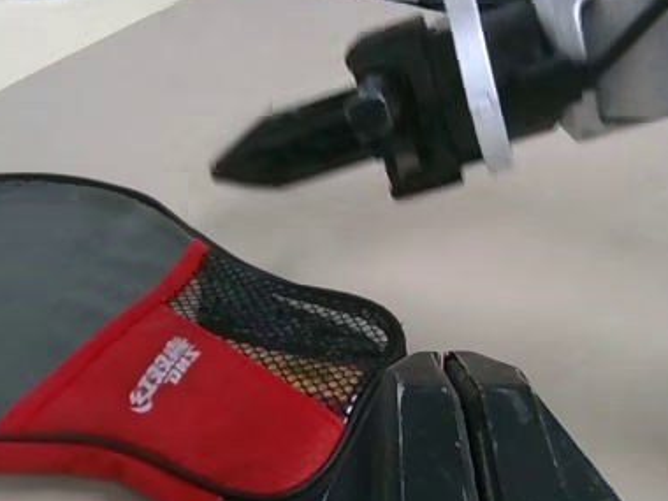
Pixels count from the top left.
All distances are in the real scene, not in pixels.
What's the length of the vector from point (322, 273) to point (79, 417)?
14.0 centimetres
Tell me the distance between the camera and point (352, 292).
34.2 centimetres
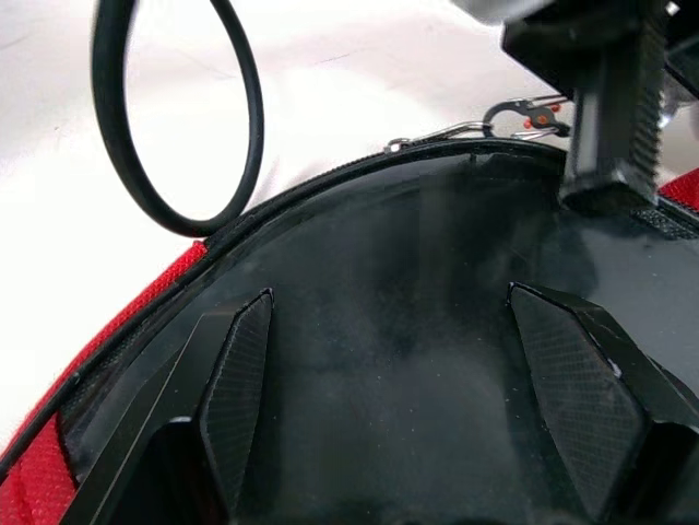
What's the length of the vector from point (301, 303) to point (680, 490)?
7.6 centimetres
Tell me the distance between the camera and point (680, 490).
5.8 centimetres
